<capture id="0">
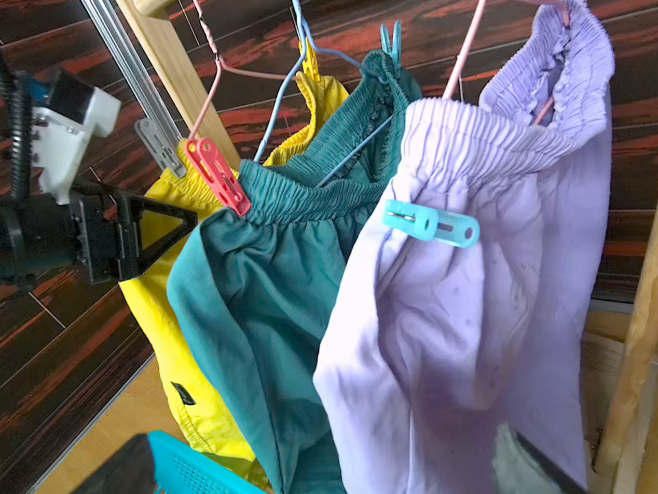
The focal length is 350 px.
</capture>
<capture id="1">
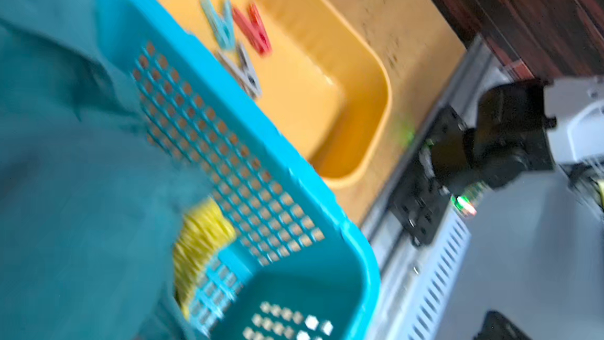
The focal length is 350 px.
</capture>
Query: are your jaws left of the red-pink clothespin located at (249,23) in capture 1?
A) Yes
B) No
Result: B
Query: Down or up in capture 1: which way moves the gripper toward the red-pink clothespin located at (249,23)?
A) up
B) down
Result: A
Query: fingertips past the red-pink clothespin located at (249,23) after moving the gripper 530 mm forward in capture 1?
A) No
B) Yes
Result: B
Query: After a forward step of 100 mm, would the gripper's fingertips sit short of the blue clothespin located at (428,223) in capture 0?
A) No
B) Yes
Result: A
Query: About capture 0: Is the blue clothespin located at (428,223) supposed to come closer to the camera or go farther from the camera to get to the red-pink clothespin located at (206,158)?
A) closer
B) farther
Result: B
